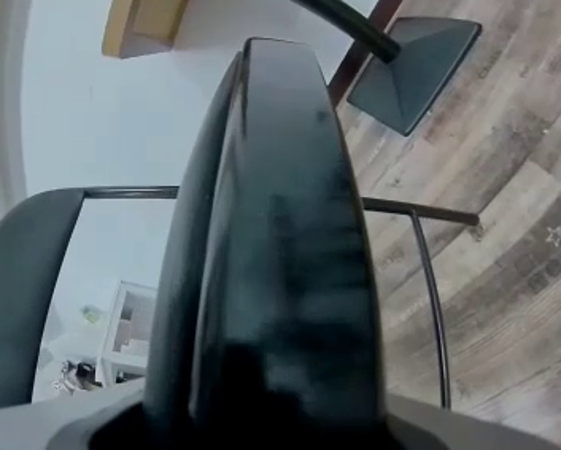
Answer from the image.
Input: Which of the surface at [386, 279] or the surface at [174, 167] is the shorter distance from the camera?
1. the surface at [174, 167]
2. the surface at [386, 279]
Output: 2
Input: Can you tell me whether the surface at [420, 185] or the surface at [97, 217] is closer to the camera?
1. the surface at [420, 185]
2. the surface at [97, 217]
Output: 1
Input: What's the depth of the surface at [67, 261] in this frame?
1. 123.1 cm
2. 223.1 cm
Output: 1
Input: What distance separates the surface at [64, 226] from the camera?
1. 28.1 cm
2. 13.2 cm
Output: 1
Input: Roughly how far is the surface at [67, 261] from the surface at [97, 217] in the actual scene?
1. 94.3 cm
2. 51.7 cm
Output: 2
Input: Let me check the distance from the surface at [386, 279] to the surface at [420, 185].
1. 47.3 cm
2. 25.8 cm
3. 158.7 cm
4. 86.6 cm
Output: 2
